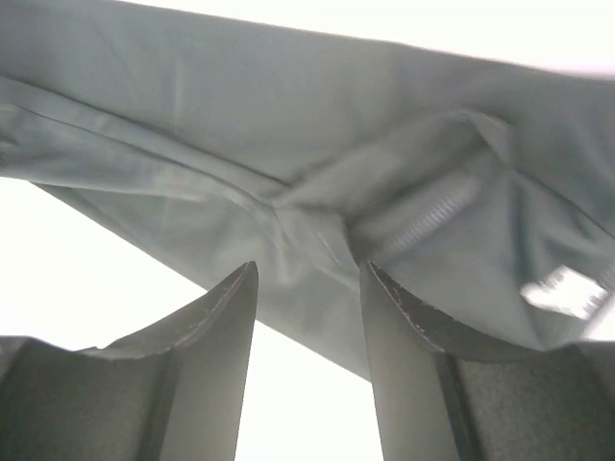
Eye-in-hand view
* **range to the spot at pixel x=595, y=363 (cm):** 3
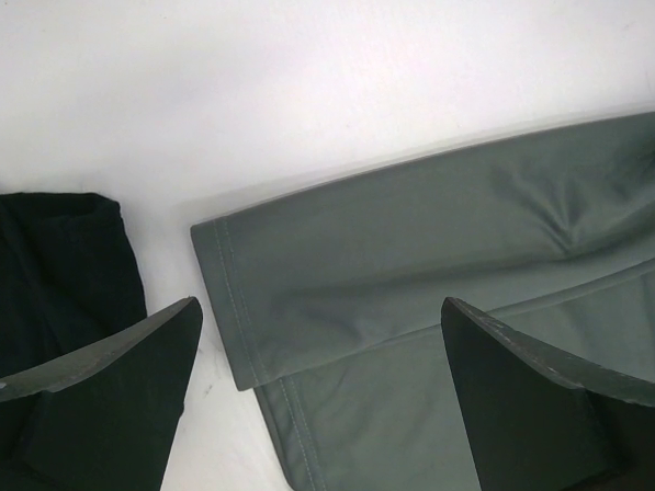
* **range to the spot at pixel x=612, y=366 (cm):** 29
